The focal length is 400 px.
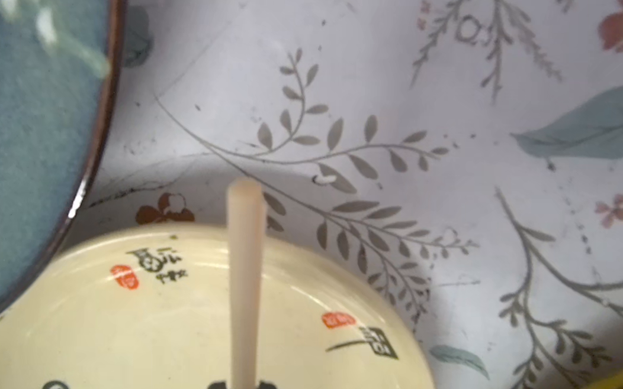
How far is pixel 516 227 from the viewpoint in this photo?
134 mm

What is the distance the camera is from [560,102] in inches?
4.76

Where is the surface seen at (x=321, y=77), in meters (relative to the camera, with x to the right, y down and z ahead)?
(0.002, -0.029, 0.108)

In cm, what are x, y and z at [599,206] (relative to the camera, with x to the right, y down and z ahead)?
(8.3, 0.3, 13.5)

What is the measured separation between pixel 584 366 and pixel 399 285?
74mm

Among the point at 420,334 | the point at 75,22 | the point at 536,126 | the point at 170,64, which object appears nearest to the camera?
the point at 75,22

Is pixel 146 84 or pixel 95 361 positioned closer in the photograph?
pixel 146 84

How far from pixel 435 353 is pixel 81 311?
121 mm

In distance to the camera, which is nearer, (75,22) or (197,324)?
(75,22)

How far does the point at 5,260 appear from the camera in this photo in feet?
0.297

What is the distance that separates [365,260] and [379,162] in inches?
1.19

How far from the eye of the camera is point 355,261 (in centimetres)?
13.1

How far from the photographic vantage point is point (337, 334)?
0.133m

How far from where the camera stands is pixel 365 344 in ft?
0.433

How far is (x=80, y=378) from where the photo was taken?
0.131 metres

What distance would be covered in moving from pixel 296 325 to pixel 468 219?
61 millimetres

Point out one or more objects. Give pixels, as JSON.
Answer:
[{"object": "disposable chopsticks", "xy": [245, 278]}]

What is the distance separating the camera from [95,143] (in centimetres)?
7.9
